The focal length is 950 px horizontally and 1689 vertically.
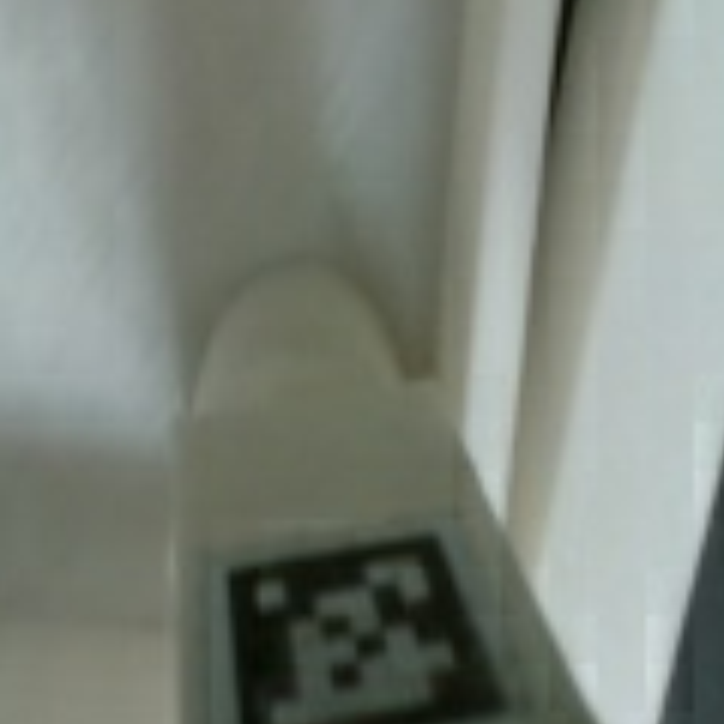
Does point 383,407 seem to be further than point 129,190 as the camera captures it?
No

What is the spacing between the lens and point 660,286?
0.368 feet

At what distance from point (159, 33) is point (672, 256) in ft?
0.214

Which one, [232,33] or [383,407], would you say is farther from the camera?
[232,33]

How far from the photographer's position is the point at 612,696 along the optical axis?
121 millimetres

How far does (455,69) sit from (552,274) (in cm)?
2.1

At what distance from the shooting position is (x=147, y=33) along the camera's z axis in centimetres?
12.3

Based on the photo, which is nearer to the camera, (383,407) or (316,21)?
(383,407)

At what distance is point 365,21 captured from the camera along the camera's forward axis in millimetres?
125

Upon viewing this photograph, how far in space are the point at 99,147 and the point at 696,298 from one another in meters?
0.075

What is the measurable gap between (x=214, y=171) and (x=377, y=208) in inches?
0.86

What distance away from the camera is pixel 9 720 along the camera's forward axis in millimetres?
129

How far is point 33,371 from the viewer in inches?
5.12

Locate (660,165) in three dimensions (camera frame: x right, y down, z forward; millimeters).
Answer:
(34, -13, 110)

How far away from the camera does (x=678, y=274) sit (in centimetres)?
11.2

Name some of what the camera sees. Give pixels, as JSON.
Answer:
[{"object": "leg", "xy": [358, 642]}]

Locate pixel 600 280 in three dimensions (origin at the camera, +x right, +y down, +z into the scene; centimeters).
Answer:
(2.8, -0.5, 11.2)

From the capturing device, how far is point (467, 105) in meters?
0.124
